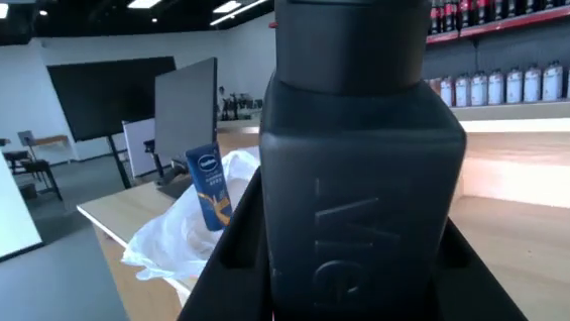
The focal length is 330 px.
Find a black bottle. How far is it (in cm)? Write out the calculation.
Location: (358, 121)
Edge pixels: (261, 164), (461, 164)
Span in pixels = 461 - 261 = 200 px
Physical span ≈ 3.4 cm
Distance = focal length × physical span / span in pixels = 330 × 3.4 / 200 = 5.6 cm
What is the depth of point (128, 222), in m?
0.884
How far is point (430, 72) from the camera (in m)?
2.237
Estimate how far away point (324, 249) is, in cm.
6.5
